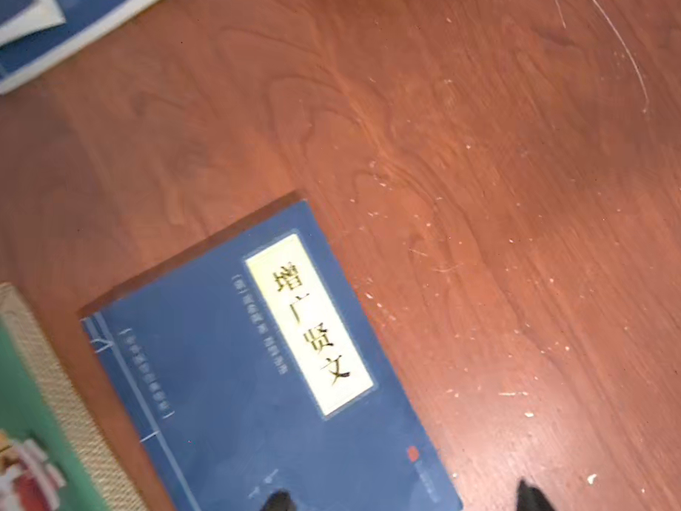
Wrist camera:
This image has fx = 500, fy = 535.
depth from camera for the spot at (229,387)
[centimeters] Around 29.0 centimeters.
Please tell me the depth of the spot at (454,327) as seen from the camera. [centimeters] Around 30.1 centimeters.
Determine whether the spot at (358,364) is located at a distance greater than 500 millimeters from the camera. No.
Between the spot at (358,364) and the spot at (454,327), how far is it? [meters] Around 0.061 meters.
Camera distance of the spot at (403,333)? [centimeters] Around 29.9 centimeters.
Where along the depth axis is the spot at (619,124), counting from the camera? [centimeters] Around 31.6 centimeters.
